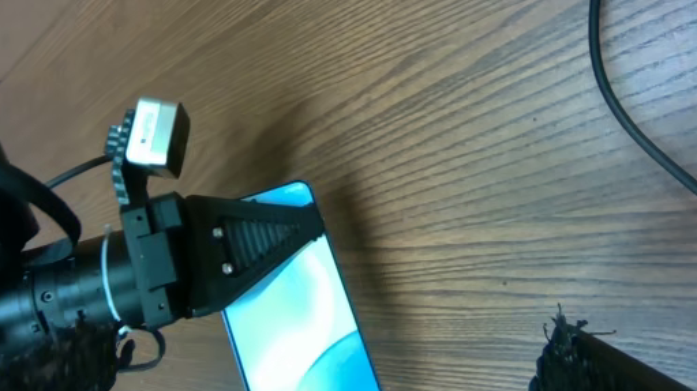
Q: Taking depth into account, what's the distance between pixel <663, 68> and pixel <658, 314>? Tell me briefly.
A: ~12.4 cm
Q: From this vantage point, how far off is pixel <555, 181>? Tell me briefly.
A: 25.4 cm or so.
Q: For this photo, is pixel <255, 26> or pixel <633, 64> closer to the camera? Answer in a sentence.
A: It's pixel <633, 64>.
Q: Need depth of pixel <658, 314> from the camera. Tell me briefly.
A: 23.3 cm.
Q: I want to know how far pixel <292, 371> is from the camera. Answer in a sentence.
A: That's 26.8 cm.
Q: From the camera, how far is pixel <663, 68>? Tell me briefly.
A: 22.0 cm or so.
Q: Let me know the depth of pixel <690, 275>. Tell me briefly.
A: 22.4 cm from the camera.
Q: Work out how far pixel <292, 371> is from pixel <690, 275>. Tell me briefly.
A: Somewhere around 21.8 cm.
